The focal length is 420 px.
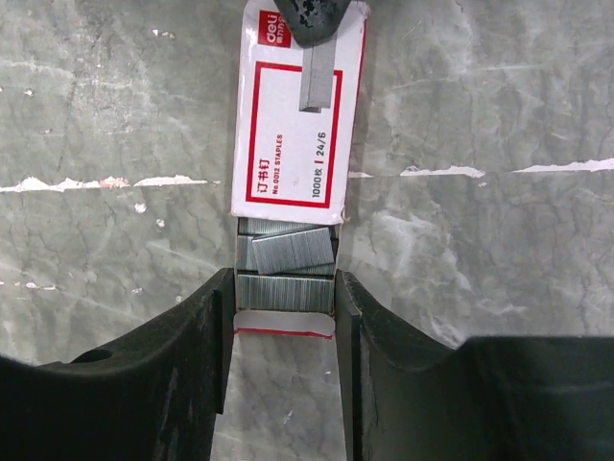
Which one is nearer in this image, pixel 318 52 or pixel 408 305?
pixel 318 52

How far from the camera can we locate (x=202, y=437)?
0.095 meters

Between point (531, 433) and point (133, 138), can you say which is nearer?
point (531, 433)

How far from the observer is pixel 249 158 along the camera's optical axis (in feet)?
0.453

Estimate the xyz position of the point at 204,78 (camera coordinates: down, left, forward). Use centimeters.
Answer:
(-5.1, 3.5, 14.0)

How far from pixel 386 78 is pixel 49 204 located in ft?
0.413

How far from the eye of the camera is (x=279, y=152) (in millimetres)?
138

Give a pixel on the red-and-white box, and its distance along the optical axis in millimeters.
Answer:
(296,125), 136 millimeters

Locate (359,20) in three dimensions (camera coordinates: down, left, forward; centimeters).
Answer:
(-6.6, -1.6, 13.1)

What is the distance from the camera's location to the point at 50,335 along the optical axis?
0.506 ft

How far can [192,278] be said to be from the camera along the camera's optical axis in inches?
6.02

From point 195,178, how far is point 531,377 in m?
0.130

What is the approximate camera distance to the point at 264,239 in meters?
0.147

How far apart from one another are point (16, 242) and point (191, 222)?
0.063 meters

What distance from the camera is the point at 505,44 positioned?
5.63 inches

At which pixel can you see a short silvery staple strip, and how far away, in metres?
[318, 82], 0.134 metres

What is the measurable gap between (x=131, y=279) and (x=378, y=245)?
0.300ft

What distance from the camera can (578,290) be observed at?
162mm
